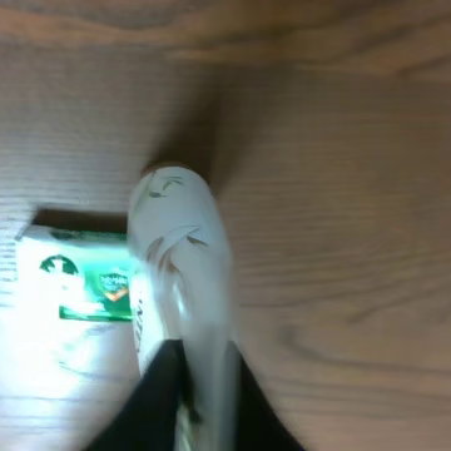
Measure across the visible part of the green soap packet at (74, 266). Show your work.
True size ≈ 5.4 cm
Edge pixels: (74, 231), (74, 318)
Size in the image = 318 − 231 = 87 px
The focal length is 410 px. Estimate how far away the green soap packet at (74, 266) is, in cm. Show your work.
Depth = focal length × true size / size in the image = 410 × 5.4 / 87 = 25.4 cm
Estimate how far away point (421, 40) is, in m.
0.25
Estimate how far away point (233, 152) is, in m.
0.26
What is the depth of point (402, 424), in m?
0.35
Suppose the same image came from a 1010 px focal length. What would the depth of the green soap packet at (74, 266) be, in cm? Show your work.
Depth = focal length × true size / size in the image = 1010 × 5.4 / 87 = 62.7 cm
